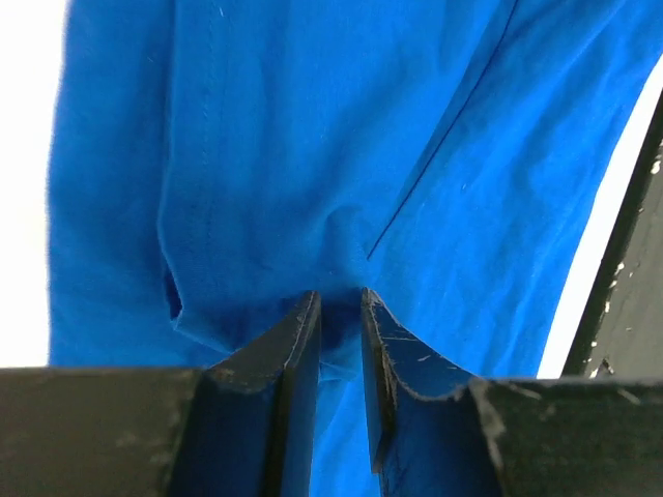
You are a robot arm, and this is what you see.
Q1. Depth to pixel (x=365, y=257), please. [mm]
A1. In this image, the depth of pixel (x=365, y=257) is roughly 153 mm.

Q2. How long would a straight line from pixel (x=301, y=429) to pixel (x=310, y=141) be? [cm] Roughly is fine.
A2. The Euclidean distance from pixel (x=301, y=429) to pixel (x=310, y=141) measures 9 cm.

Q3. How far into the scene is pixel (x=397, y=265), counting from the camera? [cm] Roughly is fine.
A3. Measured from the camera, pixel (x=397, y=265) is 17 cm away.

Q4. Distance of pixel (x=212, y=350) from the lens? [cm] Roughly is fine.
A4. The z-distance from the camera to pixel (x=212, y=350) is 15 cm.

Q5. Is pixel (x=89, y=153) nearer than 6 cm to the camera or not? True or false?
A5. False.

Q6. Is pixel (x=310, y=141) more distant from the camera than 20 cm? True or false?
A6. False.

